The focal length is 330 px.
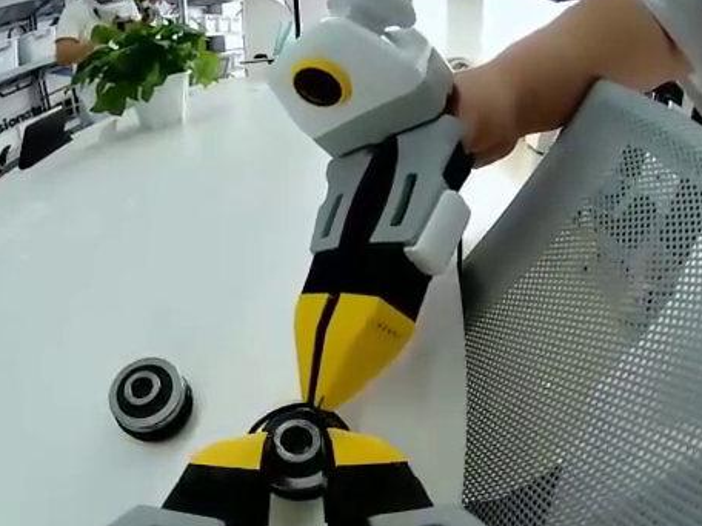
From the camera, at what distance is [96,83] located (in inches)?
19.15

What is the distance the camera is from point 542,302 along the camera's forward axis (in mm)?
177

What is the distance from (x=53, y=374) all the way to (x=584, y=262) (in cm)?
33.8

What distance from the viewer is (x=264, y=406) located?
14.5 centimetres

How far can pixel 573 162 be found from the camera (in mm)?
176

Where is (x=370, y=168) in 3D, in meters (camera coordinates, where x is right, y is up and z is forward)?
(0.010, 0.047, 0.159)

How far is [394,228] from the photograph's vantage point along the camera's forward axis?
0.125 meters

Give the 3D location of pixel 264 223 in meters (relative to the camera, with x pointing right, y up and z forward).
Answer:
(-0.076, 0.035, 0.279)

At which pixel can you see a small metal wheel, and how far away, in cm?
[297, 442], 12.0 cm

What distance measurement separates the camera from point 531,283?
0.191 m

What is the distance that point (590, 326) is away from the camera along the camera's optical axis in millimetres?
139

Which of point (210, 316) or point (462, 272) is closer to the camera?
point (210, 316)

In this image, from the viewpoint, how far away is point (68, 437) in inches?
4.20

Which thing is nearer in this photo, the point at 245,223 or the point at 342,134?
the point at 342,134

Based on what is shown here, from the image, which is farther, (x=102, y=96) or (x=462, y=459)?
(x=102, y=96)

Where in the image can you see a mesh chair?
[624, 343]

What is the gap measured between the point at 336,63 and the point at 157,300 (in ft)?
0.610

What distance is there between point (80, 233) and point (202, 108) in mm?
675

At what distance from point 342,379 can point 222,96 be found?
3.754 feet
